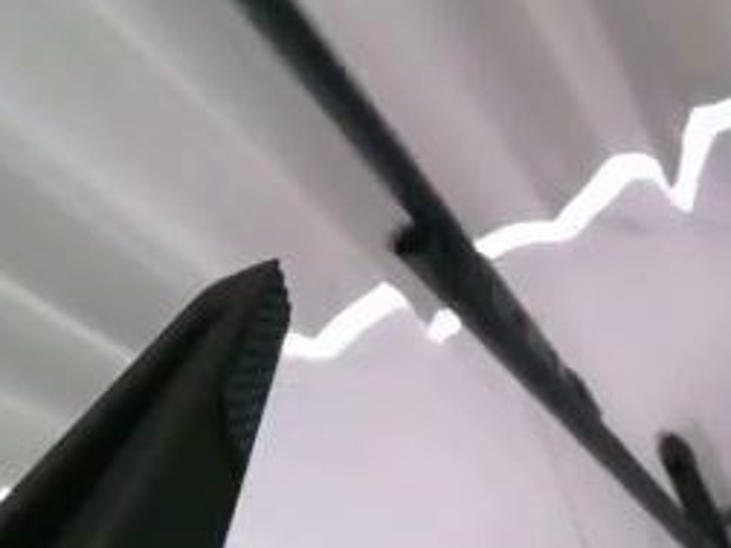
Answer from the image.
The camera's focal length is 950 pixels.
Which object lies further away from the lens, the surface at [538, 192] or the surface at [160, 36]? Answer: surface at [538, 192]
what depth is the surface at [439, 534] at
Use m. Digits only. Answer: 1.27
What distance separates the surface at [538, 192] from the surface at [439, 534]? Use m. Digits only. Answer: 0.52
Which lies at a shorter distance from the camera: the surface at [308, 360] or the surface at [274, 88]? Answer: surface at [274, 88]
Let me know the depth of the surface at [639, 91]. Use m. Digits only. Answer: 1.26
camera to the surface at [393, 418] distance pls
Use m. Digits only. Answer: 1.42
